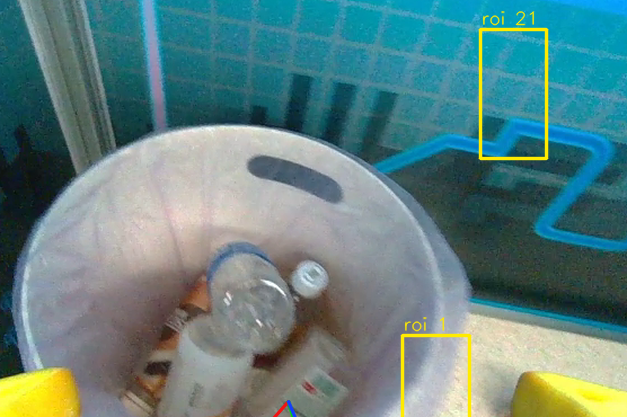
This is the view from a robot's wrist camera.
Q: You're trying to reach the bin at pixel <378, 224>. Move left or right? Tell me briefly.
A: I'd say right.
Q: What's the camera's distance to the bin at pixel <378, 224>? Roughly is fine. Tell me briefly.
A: Roughly 34 cm from the viewpoint.
